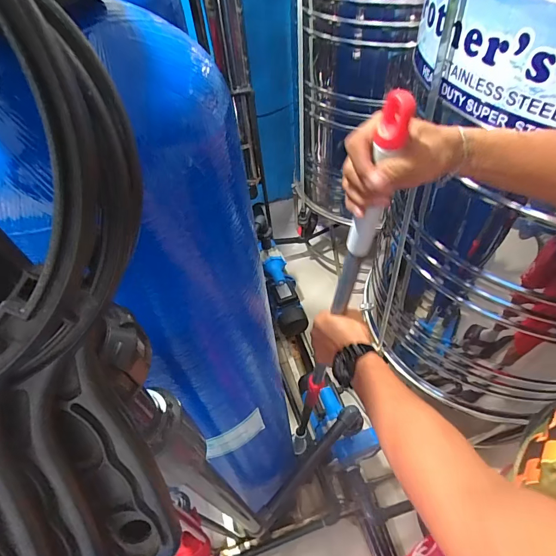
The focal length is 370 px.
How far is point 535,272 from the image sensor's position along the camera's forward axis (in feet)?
2.475

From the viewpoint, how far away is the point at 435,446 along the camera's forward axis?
36.6cm

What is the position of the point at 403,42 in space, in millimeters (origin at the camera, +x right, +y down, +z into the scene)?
(385, -717, 1137)

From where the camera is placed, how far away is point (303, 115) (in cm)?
151.5

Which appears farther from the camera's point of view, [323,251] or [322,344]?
[323,251]

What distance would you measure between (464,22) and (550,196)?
339 mm

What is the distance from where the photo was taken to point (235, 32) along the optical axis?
5.305 ft

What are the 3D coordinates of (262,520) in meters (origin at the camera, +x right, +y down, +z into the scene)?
(-0.033, 0.516, 0.765)

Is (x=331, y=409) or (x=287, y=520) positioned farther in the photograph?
(x=287, y=520)

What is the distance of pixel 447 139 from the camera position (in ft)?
1.199

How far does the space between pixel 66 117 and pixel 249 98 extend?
1.576m

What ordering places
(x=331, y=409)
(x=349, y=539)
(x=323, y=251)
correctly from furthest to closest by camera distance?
1. (x=323, y=251)
2. (x=349, y=539)
3. (x=331, y=409)

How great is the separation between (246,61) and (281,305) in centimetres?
104.7

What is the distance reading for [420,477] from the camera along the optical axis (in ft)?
1.106

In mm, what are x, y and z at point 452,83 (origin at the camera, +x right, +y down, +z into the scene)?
(284, -317, 604)

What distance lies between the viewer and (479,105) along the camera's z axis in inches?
22.35

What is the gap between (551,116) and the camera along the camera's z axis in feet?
1.619

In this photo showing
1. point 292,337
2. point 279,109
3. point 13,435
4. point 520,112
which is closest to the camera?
point 13,435

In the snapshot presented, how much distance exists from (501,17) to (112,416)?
2.126 feet

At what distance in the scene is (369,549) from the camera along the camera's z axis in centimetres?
119.7

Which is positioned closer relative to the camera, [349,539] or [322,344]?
[322,344]

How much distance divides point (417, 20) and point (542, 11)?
2.649ft

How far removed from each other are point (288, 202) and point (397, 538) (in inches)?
74.81
